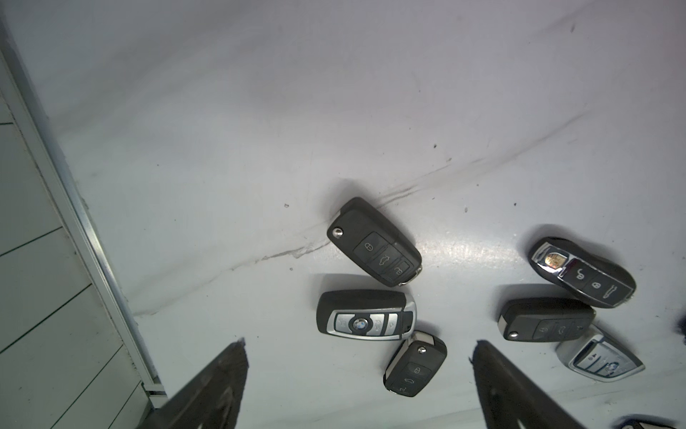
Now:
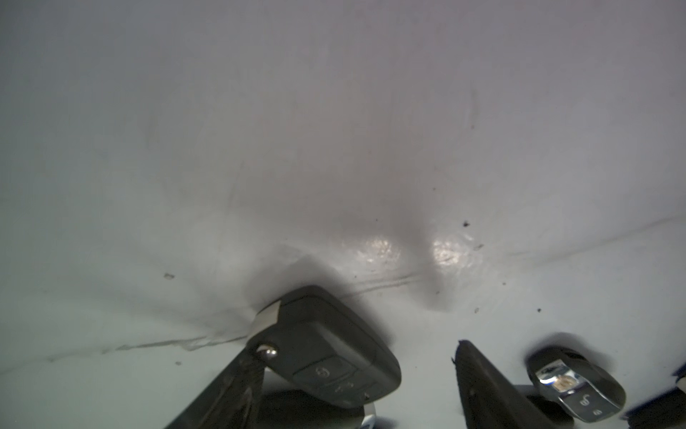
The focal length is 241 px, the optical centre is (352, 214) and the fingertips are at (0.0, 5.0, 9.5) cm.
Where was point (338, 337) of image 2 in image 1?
[372, 220]
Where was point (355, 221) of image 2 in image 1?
[373, 155]
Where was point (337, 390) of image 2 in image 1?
[380, 263]
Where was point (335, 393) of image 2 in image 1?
[380, 266]
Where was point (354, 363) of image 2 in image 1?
[385, 238]
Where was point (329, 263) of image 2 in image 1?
[364, 185]
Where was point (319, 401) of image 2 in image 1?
[375, 289]
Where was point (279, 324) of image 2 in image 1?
[341, 215]
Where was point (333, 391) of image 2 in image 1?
[378, 264]
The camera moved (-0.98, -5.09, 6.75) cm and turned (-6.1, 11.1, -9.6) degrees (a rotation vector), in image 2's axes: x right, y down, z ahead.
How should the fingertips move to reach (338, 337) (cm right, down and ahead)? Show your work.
Same point in image 1: (372, 220)
Lens distortion: small
With the camera's turn undone = (372, 220) rotated by (6.1, -11.1, 9.6) degrees = (326, 194)
Parallax in y = 194 - 337 = -143 px
Pixels from centre = 194 - 214 = -20 px
Depth = (focal length * move down - pixels from centre * move ahead) / parallax = (241 * (-5.09) - (-20) * 6.75) / (-143) = (-1226.69 - (-135)) / (-143) = -1091.69 / (-143) = 7.6 cm
Right of the camera ~ -0.4 cm
Down from the camera ~ 3.7 cm
Offset = (right, down, depth) - fingertips = (-0.4, 3.7, 7.6) - (0.0, 5.0, 9.5) = (-0.4, -1.3, -1.9) cm
Between the fingers? no
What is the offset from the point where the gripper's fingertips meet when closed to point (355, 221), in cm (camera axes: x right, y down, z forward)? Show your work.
Same point in image 1: (373, 155)
Lens distortion: small
With the camera's turn undone = (373, 155) rotated by (6.1, -11.1, 9.6) degrees = (338, 128)
Parallax in y = 128 - 221 = -93 px
Pixels from centre = 128 - 214 = -86 px
Depth = (focal length * move down - pixels from centre * move ahead) / parallax = (241 * (-5.09) - (-86) * 6.75) / (-93) = (-1226.69 - (-580.5)) / (-93) = -646.19 / (-93) = 6.9 cm
Right of the camera = (x - centre x) * depth / focal length = (355 - 352) * 6.9 / 241 = 0.1 cm
Down from the camera = (y - centre y) * depth / focal length = (221 - 214) * 6.9 / 241 = 0.2 cm
Offset = (right, down, depth) - fingertips = (0.1, 0.2, 6.9) - (0.0, 5.0, 9.5) = (0.1, -4.8, -2.6) cm
Between the fingers? no
